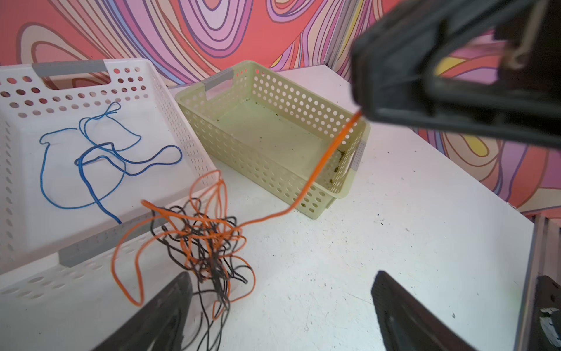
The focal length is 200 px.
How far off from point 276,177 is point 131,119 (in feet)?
0.952

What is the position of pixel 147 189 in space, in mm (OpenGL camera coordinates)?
(-199, -24, -288)

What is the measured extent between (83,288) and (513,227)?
75.4 cm

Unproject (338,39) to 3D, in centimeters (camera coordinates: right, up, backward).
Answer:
(20.5, 45.2, -71.3)

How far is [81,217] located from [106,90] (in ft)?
0.687

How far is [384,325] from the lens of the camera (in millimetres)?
85

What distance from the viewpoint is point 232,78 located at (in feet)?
1.307

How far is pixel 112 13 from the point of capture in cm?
34.7

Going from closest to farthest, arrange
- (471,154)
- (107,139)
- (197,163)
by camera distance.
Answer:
(197,163) < (107,139) < (471,154)

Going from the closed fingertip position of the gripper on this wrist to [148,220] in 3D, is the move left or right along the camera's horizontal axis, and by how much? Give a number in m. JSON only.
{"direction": "left", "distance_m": 0.128}

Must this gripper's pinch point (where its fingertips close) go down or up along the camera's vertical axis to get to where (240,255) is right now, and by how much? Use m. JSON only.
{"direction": "down", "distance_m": 0.055}

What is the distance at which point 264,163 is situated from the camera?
289 mm

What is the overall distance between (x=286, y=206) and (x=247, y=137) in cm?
16.1

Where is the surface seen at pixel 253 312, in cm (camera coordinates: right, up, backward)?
(-3.4, -15.6, -23.3)

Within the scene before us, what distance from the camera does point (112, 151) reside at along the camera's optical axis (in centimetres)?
31.0

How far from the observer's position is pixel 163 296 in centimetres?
7.5

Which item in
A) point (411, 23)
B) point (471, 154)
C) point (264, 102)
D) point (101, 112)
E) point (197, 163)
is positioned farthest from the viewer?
point (471, 154)

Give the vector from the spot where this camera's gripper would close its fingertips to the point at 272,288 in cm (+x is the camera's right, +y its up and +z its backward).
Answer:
(-1.2, -8.9, -15.8)

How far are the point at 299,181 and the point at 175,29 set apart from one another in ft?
1.360

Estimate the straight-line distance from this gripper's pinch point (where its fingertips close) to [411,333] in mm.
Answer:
53

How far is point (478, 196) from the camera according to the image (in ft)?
1.524

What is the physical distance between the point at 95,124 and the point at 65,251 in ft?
0.853

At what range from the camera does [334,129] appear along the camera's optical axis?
1.400 feet

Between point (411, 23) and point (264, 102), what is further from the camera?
point (264, 102)

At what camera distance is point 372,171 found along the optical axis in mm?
433

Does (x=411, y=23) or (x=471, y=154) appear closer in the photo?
(x=411, y=23)

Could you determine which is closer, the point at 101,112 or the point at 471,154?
the point at 101,112
